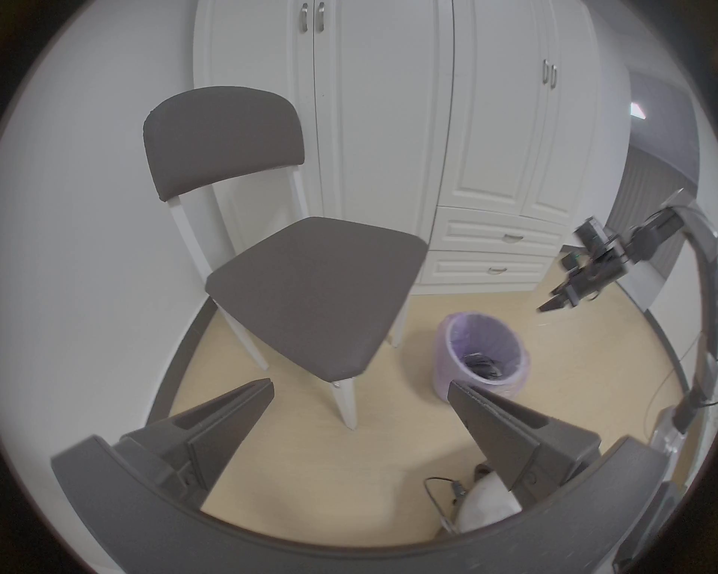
Prompt: Compute the depth of pixel <505, 250> in camera coordinates. I need it in inches. Round it. Just the number.
Response: 29

Prompt: How far does pixel <272, 321> lie from the point of view of this shot in inches? Round it. Just the number.
Response: 10

Prompt: Need depth of pixel <448, 431> from the camera. I need it in inches. Round it. Just the number.
Response: 19

Prompt: How far from the camera would you say pixel <416, 410> is in inches? Round it. Just the number.
Response: 21

Prompt: Estimate the distance that separates pixel <272, 321> and pixel <505, 250>. I need it in inches. Round it. Just the number.
Response: 38

Prompt: quick q: pixel <370, 139> under 10 inches from the cam?
Response: No.

Prompt: Find the depth of pixel <238, 332>. I need it in inches. Round it. Just the number.
Response: 19

Prompt: What's the 3D distance pixel <343, 438> to pixel <448, 431> in inches? Round it. Just the number.
Response: 12

